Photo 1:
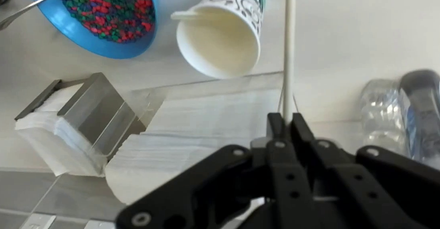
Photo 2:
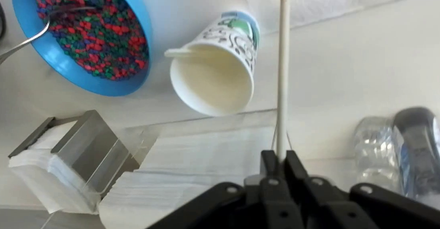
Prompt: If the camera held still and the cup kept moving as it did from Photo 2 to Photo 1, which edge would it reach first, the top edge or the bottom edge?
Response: The top edge.

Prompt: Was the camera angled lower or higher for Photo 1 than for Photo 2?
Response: Lower.

